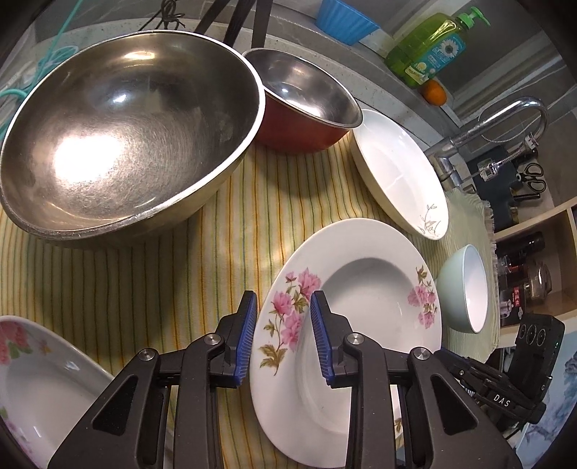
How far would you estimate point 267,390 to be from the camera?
99 millimetres

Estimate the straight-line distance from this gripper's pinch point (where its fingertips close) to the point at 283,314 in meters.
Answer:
0.015

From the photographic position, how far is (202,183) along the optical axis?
2.70 inches

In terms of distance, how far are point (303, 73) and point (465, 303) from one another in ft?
0.930

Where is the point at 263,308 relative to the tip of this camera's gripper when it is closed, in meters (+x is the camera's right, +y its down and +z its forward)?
(-0.011, 0.001, -0.020)

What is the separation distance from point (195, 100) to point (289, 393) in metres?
0.184

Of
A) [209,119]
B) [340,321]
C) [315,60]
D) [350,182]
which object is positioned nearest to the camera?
[340,321]

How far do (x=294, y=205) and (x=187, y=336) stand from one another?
12.0cm

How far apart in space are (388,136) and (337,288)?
234mm

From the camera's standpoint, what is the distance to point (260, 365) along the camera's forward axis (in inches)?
3.99

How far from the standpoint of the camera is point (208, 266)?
0.132 metres

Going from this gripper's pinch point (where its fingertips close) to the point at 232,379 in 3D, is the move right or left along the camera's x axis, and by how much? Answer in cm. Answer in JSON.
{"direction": "left", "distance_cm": 1.8}

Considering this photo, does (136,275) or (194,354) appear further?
(136,275)

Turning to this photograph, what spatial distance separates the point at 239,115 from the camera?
0.100 metres

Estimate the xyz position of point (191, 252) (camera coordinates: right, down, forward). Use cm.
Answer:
(-5.8, 0.8, 12.9)

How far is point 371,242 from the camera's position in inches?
6.35

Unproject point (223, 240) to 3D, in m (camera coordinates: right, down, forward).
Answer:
(-0.040, 0.001, 0.139)

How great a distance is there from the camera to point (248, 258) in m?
0.143

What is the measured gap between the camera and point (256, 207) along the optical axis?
156 millimetres

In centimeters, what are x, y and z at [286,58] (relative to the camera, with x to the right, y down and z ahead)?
(0.2, -17.3, 16.1)

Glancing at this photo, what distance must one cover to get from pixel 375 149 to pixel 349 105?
98 millimetres

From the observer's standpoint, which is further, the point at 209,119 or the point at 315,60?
the point at 315,60

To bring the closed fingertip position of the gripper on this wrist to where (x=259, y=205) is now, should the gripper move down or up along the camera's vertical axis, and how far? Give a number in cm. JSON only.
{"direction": "up", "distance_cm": 5.9}

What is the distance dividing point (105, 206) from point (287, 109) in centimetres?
12.9

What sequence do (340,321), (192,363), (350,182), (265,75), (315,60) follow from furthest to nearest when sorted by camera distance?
(315,60), (350,182), (265,75), (340,321), (192,363)

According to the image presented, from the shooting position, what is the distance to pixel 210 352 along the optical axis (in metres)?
0.071

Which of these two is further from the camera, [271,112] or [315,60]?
[315,60]
